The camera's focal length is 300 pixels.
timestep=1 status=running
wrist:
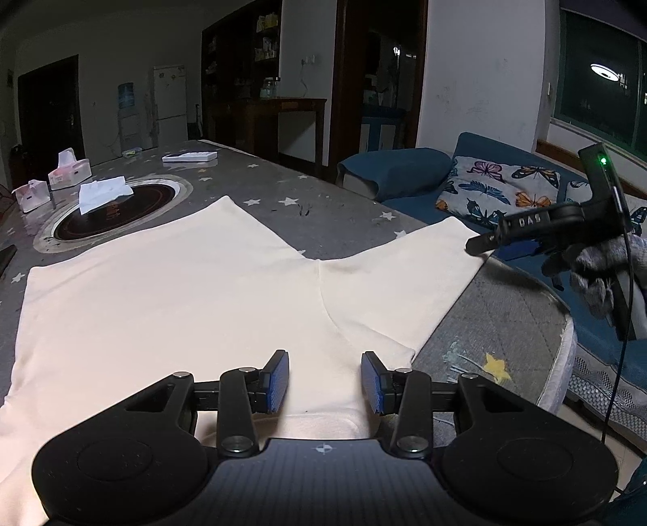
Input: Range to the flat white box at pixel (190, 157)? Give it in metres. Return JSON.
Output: {"answer_m": 0.627}
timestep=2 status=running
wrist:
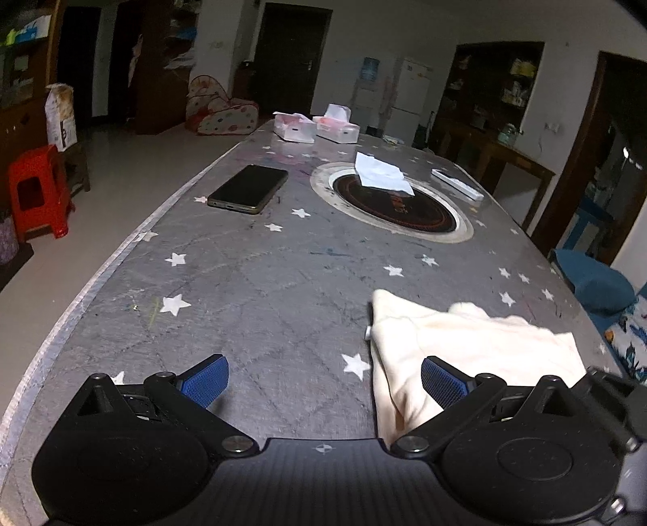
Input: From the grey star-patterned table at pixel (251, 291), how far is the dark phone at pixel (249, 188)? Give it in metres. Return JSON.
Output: {"answer_m": 0.213}
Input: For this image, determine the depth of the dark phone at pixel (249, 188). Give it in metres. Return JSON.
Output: {"answer_m": 0.415}
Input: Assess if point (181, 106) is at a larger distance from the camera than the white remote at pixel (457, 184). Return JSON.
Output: {"answer": true}
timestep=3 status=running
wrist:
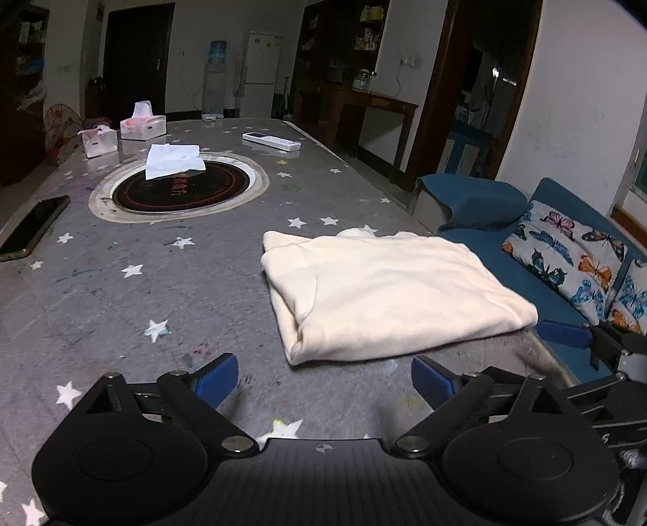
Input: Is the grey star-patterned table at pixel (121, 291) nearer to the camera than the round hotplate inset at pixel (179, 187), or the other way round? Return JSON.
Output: {"answer": "grey star-patterned table"}
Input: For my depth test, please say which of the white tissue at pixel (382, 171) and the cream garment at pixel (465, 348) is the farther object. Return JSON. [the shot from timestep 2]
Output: {"answer": "white tissue"}
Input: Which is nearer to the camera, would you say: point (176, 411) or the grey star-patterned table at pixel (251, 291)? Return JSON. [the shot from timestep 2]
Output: {"answer": "point (176, 411)"}
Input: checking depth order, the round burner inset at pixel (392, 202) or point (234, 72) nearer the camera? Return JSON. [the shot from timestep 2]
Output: {"answer": "round burner inset at pixel (392, 202)"}
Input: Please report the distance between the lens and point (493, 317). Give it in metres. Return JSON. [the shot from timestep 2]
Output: {"answer_m": 0.314}
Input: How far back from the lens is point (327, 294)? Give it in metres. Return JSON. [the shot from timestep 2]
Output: {"answer_m": 0.285}
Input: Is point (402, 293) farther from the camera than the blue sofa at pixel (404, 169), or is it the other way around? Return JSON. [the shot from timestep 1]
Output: {"answer": "blue sofa at pixel (404, 169)"}
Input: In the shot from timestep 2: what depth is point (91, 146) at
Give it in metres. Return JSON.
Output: {"answer_m": 2.404}
